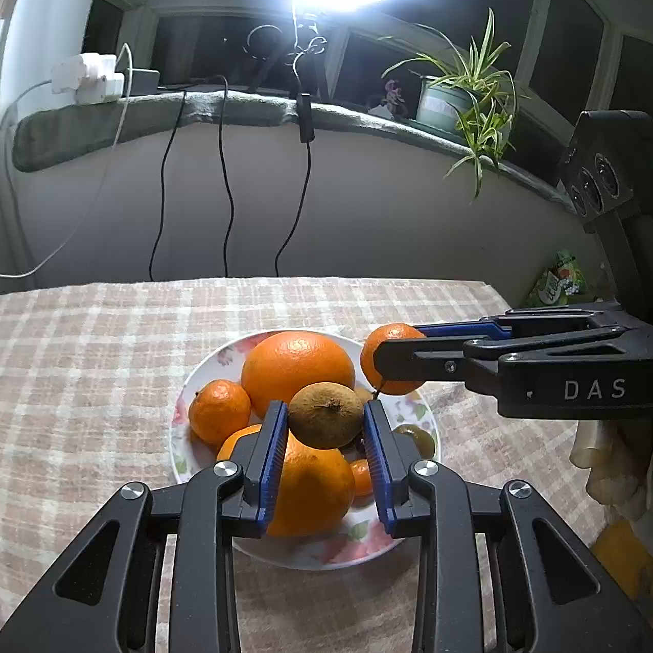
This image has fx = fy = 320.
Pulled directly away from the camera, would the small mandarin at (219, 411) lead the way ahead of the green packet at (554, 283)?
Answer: no
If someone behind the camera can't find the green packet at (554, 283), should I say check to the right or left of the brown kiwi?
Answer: right
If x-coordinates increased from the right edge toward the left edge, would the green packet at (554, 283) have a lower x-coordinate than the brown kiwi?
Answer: yes
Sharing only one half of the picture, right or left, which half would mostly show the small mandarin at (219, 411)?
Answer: left
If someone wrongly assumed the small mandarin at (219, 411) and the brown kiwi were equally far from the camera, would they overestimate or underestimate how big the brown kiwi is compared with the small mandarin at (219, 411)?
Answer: overestimate
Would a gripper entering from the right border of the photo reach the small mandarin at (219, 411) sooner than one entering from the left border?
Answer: no
